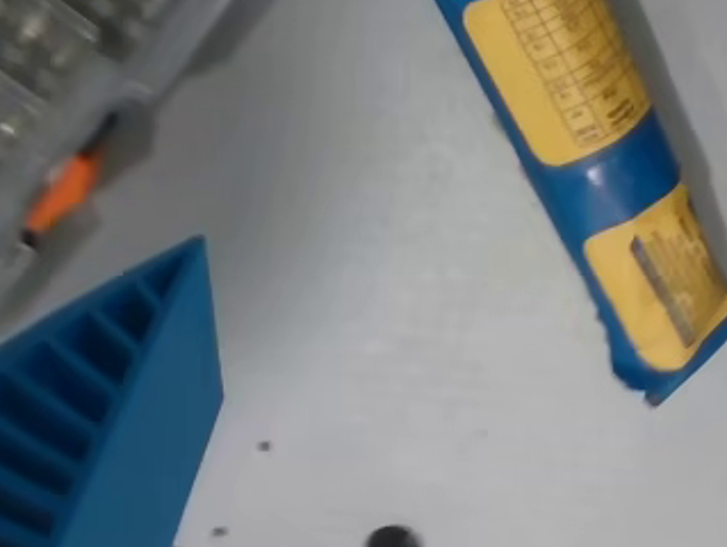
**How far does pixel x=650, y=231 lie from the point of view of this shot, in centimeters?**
I'd estimate 35.5cm.

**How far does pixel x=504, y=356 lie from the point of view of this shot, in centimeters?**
I'd estimate 40.8cm.

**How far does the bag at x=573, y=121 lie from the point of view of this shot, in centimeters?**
I'd estimate 34.2cm.

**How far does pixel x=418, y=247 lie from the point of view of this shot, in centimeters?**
I'd estimate 39.4cm.

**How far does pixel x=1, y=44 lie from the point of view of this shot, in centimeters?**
I'd estimate 36.0cm.

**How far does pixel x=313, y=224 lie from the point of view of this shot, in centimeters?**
I'd estimate 39.4cm.

